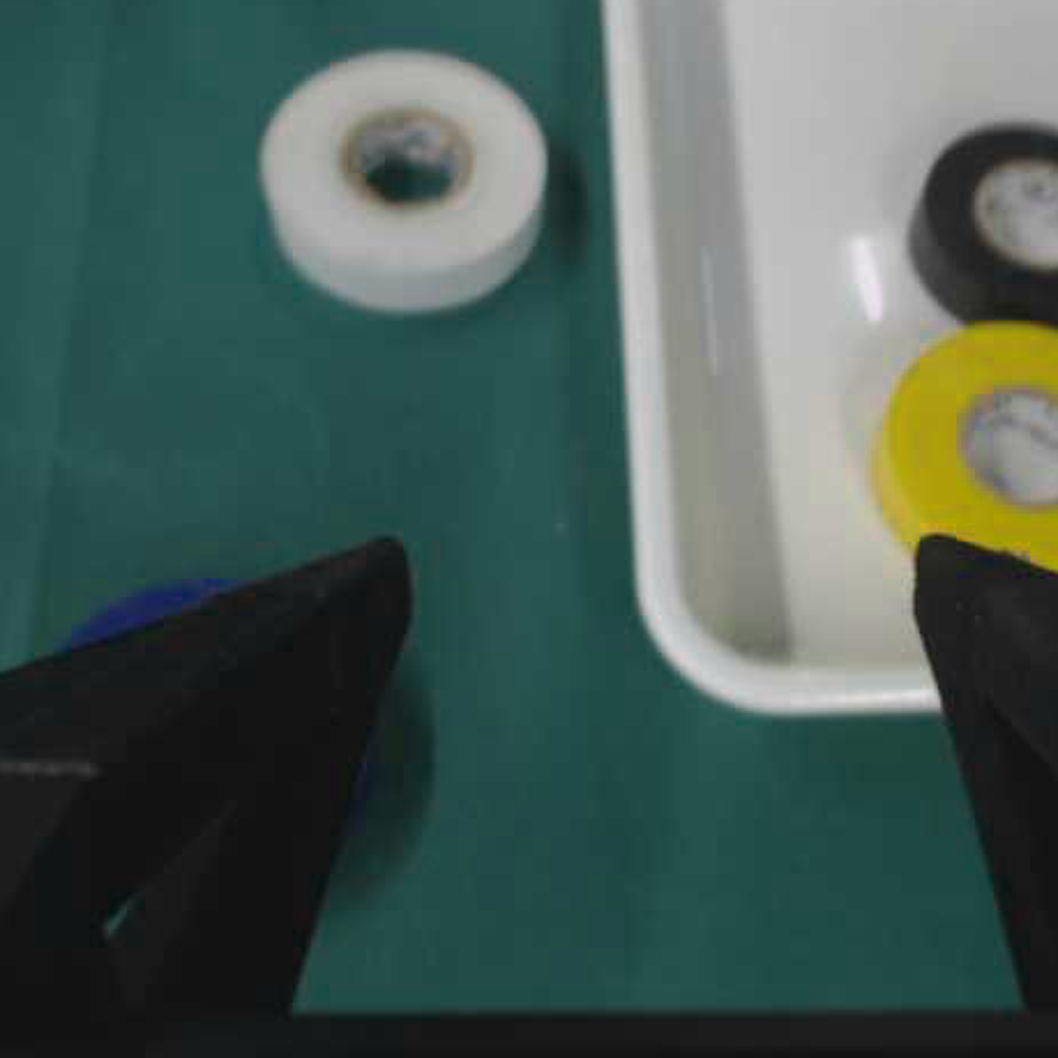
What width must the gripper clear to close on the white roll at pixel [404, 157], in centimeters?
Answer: 7.6 centimeters.
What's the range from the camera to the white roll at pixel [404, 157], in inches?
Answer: 16.9 inches.
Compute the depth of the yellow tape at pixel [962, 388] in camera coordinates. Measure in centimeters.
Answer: 39.2 centimeters.
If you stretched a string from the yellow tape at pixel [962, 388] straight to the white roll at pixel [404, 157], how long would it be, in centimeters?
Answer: 17.2 centimeters.
